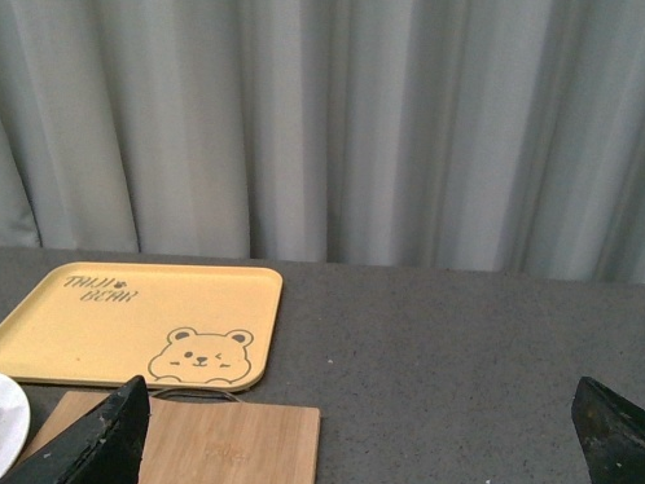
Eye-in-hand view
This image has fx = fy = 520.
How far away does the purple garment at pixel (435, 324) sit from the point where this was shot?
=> I'd need a view that shows the purple garment, and this one doesn't.
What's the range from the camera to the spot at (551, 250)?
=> 73.4 cm.
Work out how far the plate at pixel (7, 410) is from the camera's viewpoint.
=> 43.6 cm.
